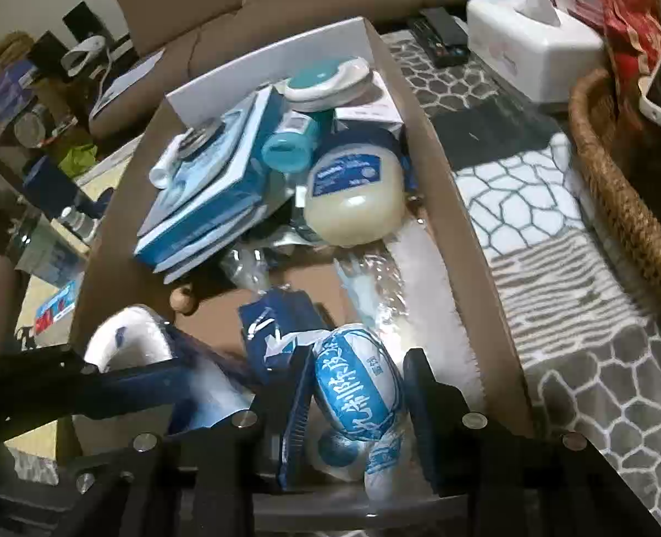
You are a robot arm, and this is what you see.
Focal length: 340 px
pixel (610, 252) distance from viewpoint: 19 centimetres
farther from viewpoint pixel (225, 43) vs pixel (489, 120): pixel (225, 43)
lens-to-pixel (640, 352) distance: 15 centimetres
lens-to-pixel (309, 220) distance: 23 centimetres
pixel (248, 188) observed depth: 22 centimetres
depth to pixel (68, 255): 34 centimetres
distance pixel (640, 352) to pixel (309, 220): 25 centimetres
